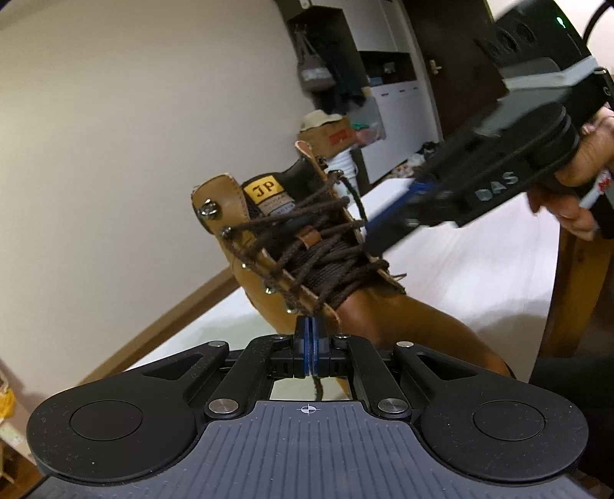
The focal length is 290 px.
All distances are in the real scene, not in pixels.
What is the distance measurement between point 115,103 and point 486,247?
1903 mm

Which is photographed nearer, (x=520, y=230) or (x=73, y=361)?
(x=520, y=230)

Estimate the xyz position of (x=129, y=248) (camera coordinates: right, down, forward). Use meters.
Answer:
(-1.083, -0.020, 1.534)

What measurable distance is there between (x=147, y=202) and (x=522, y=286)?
1.830 m

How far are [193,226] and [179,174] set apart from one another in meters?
0.362

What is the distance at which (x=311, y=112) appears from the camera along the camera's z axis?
7.192 feet

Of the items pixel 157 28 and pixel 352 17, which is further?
pixel 352 17

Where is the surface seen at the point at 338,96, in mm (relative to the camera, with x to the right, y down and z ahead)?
(297, -1415, 2345)

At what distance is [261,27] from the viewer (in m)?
1.826

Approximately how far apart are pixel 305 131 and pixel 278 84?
1.562 ft

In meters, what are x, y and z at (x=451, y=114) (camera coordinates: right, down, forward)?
(1.896, -1.792, 3.105)

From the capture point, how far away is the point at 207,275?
194.5cm

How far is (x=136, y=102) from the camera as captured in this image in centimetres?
137.3

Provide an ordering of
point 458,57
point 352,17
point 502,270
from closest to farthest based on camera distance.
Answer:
point 502,270 → point 352,17 → point 458,57

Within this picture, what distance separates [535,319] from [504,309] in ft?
0.124

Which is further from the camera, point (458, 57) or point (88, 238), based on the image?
point (458, 57)

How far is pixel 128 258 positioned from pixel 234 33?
71.05 inches

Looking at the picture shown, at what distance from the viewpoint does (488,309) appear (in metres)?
0.254

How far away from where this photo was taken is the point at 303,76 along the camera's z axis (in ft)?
7.024

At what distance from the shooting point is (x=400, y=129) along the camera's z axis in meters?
2.722

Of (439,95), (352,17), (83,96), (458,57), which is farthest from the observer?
(439,95)

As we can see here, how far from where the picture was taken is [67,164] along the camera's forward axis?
115.8 centimetres

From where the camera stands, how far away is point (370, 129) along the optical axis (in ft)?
7.923
